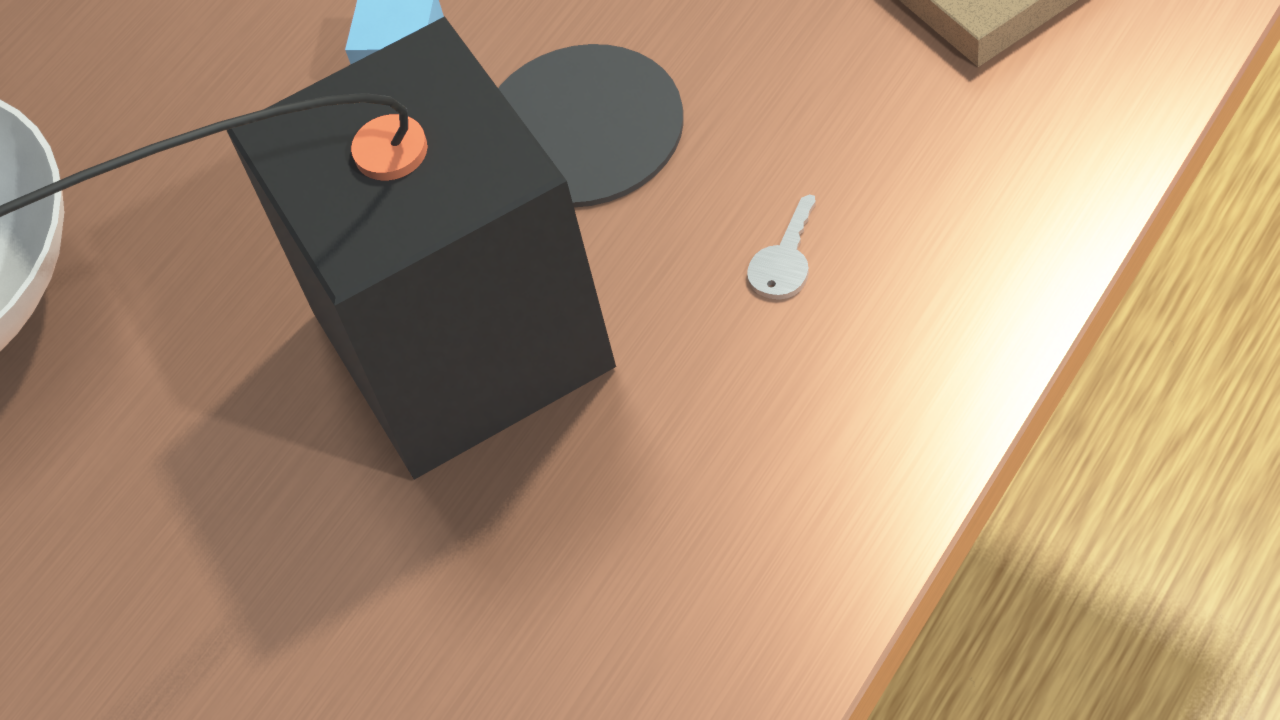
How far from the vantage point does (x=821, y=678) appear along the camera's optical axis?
2.671 feet

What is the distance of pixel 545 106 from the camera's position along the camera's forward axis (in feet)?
3.27

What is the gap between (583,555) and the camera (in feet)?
2.82

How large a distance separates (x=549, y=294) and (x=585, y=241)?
0.11 meters

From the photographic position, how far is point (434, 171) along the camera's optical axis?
805 millimetres

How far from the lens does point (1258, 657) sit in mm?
1494

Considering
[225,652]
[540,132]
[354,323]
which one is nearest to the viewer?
[354,323]

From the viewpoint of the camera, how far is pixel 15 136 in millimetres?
978

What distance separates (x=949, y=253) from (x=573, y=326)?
180 mm

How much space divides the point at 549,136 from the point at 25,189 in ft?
0.84

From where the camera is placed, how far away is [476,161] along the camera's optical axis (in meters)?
0.81

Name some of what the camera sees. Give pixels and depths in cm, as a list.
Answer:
- coaster (599, 117): 98.7 cm

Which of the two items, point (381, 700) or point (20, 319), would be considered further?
point (20, 319)

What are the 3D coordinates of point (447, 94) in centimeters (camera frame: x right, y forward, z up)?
(-7.9, 82.7, 10.8)

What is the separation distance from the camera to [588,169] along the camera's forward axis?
0.97 metres

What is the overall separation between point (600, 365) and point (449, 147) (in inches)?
5.44

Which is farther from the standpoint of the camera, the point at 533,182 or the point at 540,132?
the point at 540,132

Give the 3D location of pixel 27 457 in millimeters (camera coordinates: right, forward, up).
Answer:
(-281, 927, -45)
